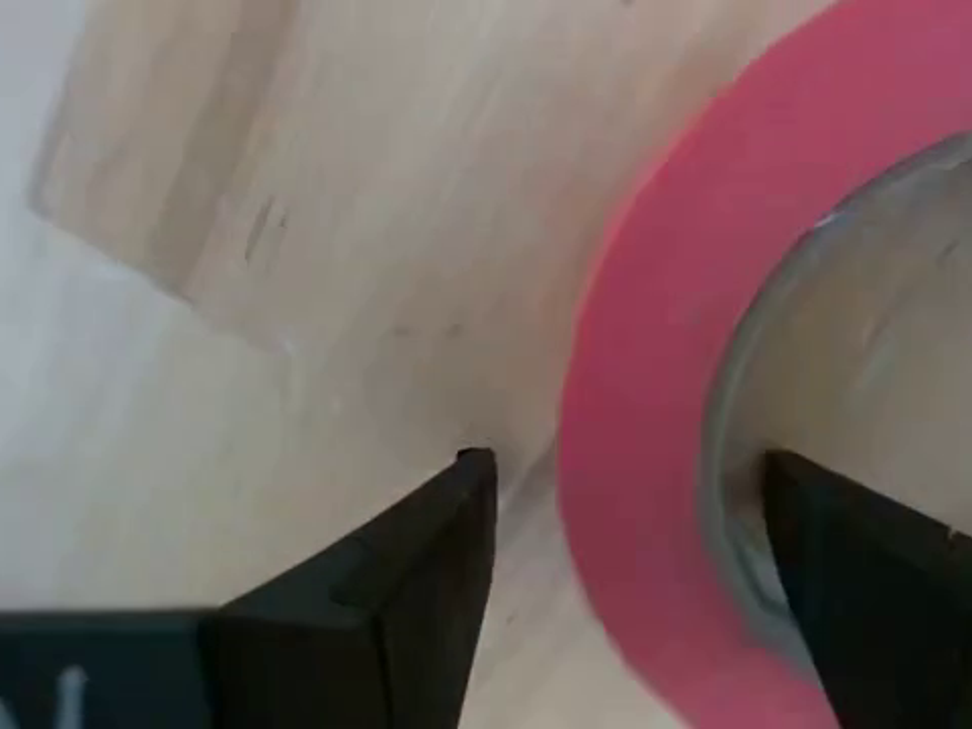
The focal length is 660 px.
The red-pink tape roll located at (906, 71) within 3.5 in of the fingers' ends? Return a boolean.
True

